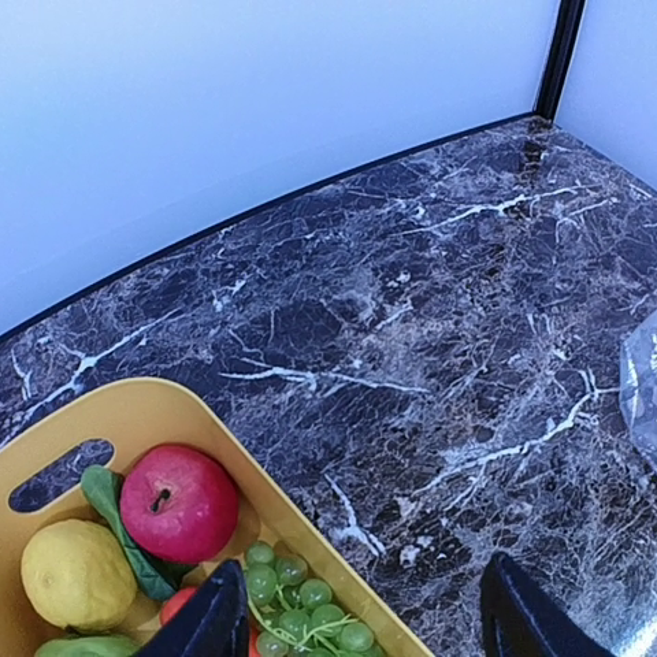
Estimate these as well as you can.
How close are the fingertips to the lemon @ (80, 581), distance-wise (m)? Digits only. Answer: 0.214
